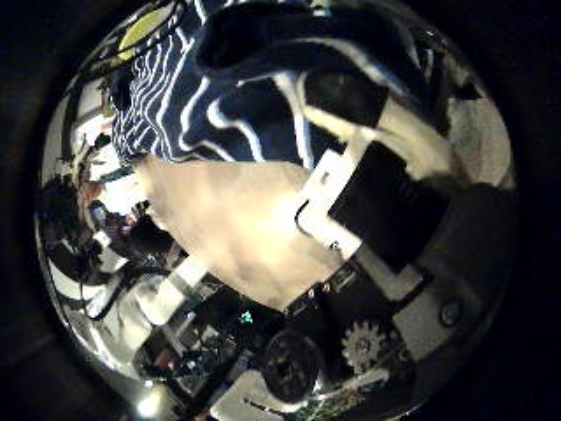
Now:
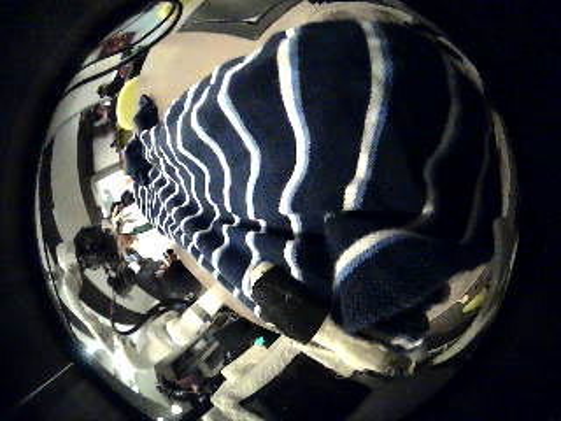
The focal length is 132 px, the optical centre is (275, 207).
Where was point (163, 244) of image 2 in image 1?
[135, 197]
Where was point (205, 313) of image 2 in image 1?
[186, 284]
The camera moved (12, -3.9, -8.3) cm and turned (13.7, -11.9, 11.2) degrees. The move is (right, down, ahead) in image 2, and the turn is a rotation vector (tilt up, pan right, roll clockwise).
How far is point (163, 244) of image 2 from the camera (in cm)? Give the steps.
Same point in image 1: (135, 197)
Lens distortion: too large to triangulate
Estimated depth ≈ 81.6 cm
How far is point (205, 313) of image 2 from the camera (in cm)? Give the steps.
Same point in image 1: (186, 284)
Lens distortion: too large to triangulate
Estimated depth ≈ 41.0 cm
